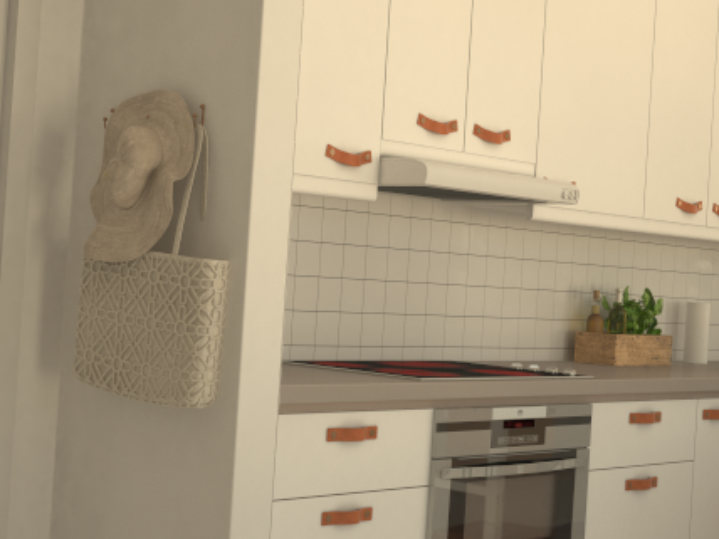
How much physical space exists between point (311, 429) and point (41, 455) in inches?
25.8

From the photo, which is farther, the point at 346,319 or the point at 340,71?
the point at 346,319

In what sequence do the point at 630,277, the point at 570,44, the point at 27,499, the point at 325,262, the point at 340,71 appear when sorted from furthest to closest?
the point at 630,277 > the point at 570,44 > the point at 325,262 > the point at 340,71 > the point at 27,499

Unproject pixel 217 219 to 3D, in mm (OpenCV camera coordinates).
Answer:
(-303, -107, 3158)

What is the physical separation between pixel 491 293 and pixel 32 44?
190 cm

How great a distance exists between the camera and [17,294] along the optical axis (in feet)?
11.1

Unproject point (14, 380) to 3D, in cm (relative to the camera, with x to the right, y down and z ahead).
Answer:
(-79, 25, 339)

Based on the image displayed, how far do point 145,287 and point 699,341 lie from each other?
288 cm

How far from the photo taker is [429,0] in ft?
12.9

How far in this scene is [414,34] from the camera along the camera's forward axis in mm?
3894

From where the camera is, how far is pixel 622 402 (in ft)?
14.1

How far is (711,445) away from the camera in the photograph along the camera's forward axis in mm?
4708

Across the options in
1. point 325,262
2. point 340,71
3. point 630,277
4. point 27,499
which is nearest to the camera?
point 27,499

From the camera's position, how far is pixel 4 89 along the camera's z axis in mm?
3370

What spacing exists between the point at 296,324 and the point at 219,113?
1.05 meters

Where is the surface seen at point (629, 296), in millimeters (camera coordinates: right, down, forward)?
(956, 95, 5368)

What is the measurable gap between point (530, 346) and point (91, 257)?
2051 millimetres

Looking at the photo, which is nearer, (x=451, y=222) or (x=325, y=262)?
(x=325, y=262)

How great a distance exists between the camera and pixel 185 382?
3101mm

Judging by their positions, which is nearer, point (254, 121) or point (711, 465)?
point (254, 121)

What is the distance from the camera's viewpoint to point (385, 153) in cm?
384

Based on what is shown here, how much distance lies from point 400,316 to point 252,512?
1.38 meters

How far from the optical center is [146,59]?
333 centimetres
